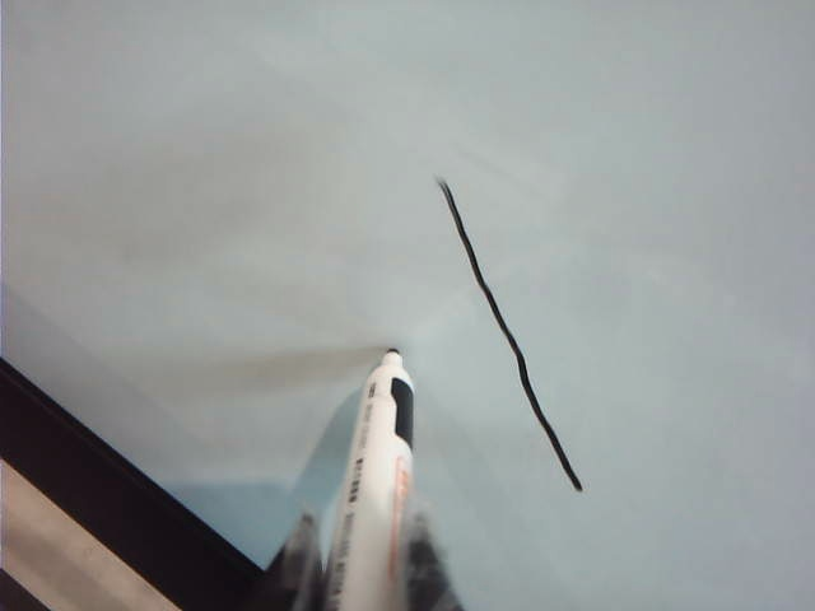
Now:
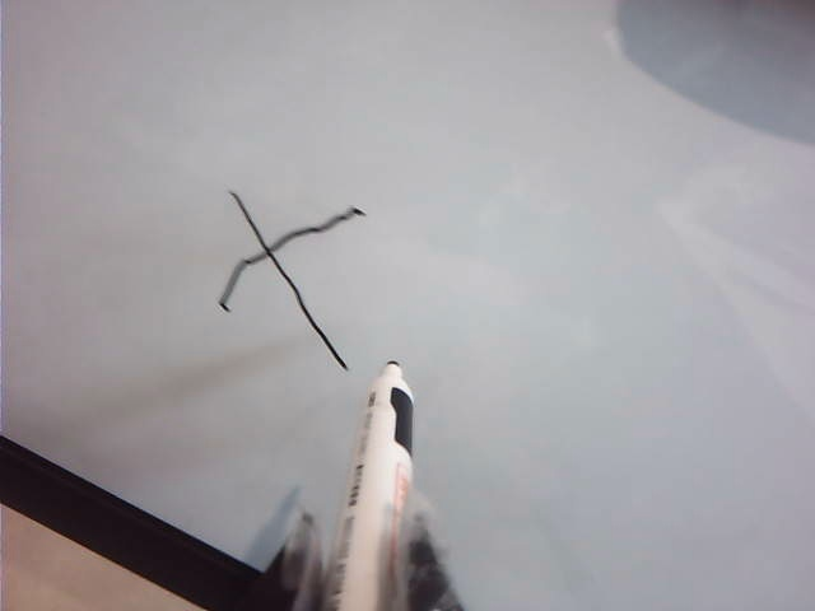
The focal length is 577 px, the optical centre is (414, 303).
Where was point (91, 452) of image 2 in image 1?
[193, 482]
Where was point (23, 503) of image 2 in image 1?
[109, 529]
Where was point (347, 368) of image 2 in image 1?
[581, 490]
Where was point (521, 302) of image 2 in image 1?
out of view
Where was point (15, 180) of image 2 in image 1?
[116, 122]
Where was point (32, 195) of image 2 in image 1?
[137, 147]
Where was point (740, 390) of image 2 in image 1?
out of view
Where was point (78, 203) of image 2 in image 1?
[199, 167]
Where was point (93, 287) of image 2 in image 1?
[211, 287]
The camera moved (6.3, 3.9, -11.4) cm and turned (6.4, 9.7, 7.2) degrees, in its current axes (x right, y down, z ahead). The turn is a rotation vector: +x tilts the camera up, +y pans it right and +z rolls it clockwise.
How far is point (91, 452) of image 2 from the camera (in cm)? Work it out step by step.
In image 1: (193, 482)
Lens distortion: small
Corrected for the turn = (193, 482) rotated by (-6.4, -9.7, -7.2) degrees = (91, 611)
Disparity in y = 611 - 452 = 159 px
Pixels from centre = 611 - 303 = 308 px
Depth = (focal length * move down - pixels from centre * move ahead) / disparity = (577 * 3.9 - 308 * (-11.4)) / 159 = (2250.3 - (-3511.2)) / 159 = 5761.5 / 159 = 36.2 cm
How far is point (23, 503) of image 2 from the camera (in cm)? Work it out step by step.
In image 1: (109, 529)
Lens distortion: small
Corrected for the turn = (109, 529) rotated by (-6.4, -9.7, -7.2) degrees = (-11, 690)
Disparity in y = 690 - 503 = 187 px
Pixels from centre = 690 - 303 = 387 px
Depth = (focal length * move down - pixels from centre * move ahead) / disparity = (577 * 3.9 - 387 * (-11.4)) / 187 = (2250.3 - (-4411.8)) / 187 = 6662.1 / 187 = 35.6 cm
